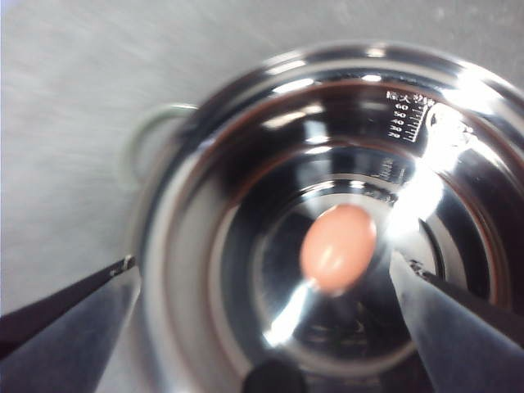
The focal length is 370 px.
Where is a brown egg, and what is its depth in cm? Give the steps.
Position in the image: (339, 241)
Edge pixels: (311, 279), (367, 213)
Size in the image = √((367 − 311)² + (279 − 213)²) = 87 px
True size ≈ 5.5 cm
Distance from the camera = focal length × true size ÷ size in the image = 370 × 5.5 ÷ 87 = 23.4 cm
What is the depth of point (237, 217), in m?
0.279
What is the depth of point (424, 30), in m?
0.378
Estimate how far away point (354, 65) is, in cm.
21.5
